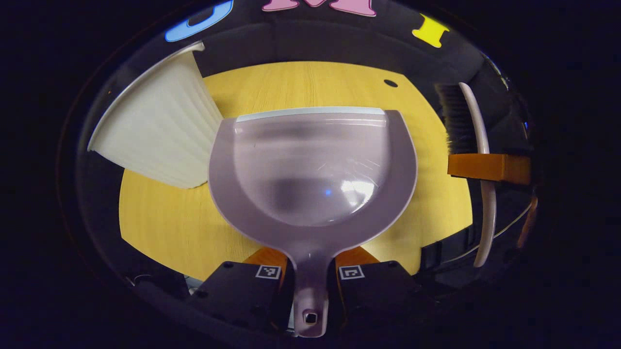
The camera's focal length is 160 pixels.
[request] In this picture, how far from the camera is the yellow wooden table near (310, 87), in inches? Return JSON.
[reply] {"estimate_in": 9.7}
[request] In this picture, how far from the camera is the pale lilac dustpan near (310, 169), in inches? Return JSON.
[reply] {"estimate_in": 5.9}
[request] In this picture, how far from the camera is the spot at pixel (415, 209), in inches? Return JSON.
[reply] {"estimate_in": 6.3}
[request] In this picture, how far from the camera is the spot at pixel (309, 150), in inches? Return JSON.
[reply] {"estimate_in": 6.0}
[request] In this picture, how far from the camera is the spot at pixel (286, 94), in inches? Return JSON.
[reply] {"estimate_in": 9.3}
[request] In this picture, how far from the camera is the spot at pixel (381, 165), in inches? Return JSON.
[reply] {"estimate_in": 5.6}
